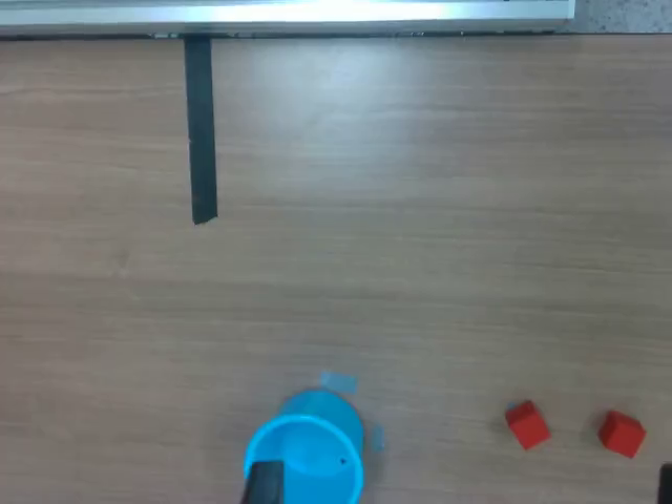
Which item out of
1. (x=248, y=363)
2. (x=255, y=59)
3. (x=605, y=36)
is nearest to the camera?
(x=605, y=36)

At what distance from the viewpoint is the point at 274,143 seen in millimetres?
550

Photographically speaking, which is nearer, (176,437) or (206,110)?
(206,110)

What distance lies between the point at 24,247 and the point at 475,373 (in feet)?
1.41

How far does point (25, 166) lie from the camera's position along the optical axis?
0.59 meters

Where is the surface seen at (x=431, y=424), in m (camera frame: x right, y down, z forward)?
(0.086, 0.153, 0.578)

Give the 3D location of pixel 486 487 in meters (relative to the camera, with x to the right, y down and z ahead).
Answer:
(0.136, 0.210, 0.581)

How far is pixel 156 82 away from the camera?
21.82 inches

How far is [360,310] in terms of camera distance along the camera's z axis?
22.34 inches

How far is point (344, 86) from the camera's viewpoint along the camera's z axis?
53.1cm

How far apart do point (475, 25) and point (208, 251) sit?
0.29m

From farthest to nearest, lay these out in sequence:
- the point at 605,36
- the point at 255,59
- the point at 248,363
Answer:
the point at 248,363 > the point at 255,59 > the point at 605,36

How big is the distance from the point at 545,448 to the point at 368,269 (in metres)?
0.22

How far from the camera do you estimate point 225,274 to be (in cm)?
58.0

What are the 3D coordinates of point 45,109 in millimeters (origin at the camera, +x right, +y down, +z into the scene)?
(-256, -128, 574)

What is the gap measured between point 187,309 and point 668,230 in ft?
1.36

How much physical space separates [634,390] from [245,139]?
0.39 meters

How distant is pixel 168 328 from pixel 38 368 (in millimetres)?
141

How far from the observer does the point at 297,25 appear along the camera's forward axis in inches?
18.43

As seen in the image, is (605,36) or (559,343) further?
(559,343)

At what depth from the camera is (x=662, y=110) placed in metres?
0.50

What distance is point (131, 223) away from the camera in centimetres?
58.4

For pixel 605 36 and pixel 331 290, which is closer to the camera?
pixel 605 36
